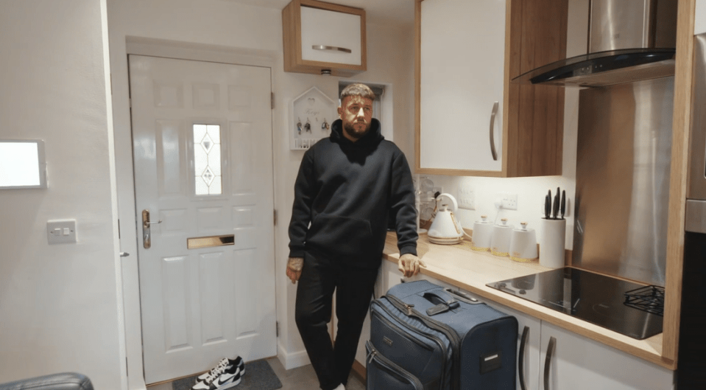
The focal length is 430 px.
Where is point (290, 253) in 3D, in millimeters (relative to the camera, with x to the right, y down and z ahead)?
(-326, 307, 2234)

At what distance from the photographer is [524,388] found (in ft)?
4.85

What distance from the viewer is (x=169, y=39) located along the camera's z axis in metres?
2.35

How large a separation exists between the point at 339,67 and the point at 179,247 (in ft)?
4.74

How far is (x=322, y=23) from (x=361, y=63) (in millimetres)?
333

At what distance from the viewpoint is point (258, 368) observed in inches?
108

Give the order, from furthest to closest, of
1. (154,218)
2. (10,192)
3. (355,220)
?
(154,218) > (355,220) > (10,192)

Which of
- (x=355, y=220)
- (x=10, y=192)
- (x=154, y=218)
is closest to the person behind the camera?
(x=10, y=192)

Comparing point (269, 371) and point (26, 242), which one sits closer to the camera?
point (26, 242)

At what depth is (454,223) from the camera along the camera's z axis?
2.43 meters

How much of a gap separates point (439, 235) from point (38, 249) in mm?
1850

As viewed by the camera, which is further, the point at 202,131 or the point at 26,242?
the point at 202,131

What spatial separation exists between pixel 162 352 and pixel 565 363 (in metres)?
2.22

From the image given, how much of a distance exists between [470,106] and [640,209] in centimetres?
84

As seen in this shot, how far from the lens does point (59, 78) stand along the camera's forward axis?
1.60 meters

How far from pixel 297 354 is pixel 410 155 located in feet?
5.09

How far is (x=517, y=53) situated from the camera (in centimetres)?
187

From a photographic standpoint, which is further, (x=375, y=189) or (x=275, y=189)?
(x=275, y=189)

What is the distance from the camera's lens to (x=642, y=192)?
65.6 inches

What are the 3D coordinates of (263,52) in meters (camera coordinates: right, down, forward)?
(-0.55, -0.87, 2.64)

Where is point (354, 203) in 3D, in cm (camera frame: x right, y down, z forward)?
(1, 4, 212)

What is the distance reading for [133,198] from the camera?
7.74 ft

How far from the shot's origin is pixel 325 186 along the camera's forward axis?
2166 mm
